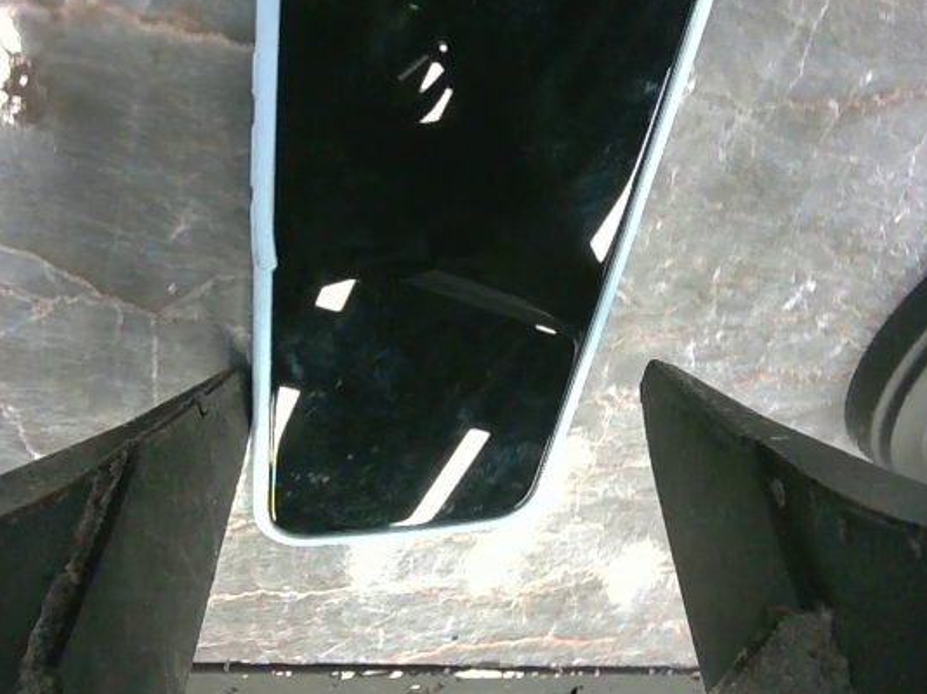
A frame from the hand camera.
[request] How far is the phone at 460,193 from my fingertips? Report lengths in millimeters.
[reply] Approximately 42 mm
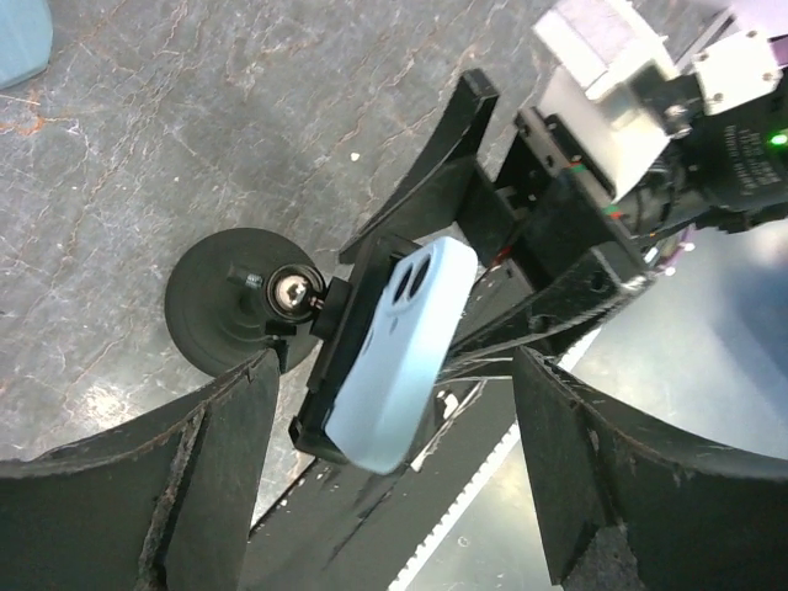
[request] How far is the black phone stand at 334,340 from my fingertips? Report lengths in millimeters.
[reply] Approximately 54 mm
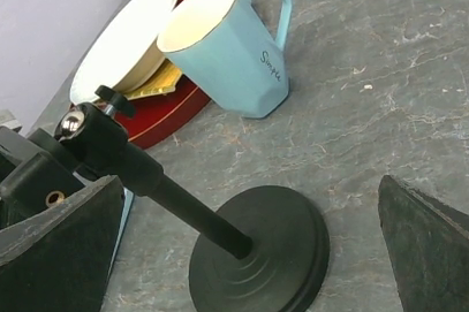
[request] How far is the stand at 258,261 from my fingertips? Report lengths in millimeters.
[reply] Approximately 172 mm
